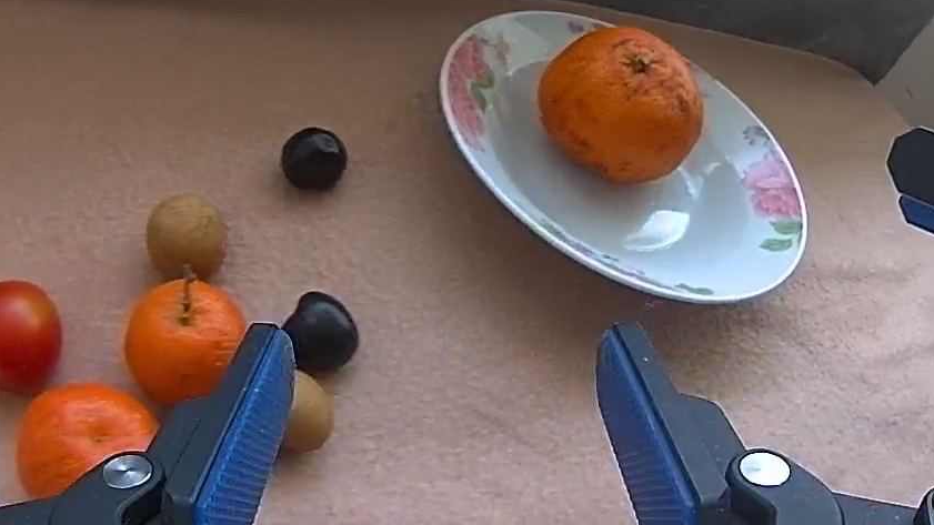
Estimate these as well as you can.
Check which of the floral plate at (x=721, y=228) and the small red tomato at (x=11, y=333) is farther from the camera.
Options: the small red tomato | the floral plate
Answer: the floral plate
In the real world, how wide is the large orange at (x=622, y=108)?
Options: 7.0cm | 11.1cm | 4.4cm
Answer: 7.0cm
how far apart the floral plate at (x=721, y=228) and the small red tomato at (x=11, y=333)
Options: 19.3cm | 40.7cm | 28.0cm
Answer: 28.0cm
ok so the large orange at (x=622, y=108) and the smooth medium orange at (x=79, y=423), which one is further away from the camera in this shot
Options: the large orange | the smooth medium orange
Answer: the large orange
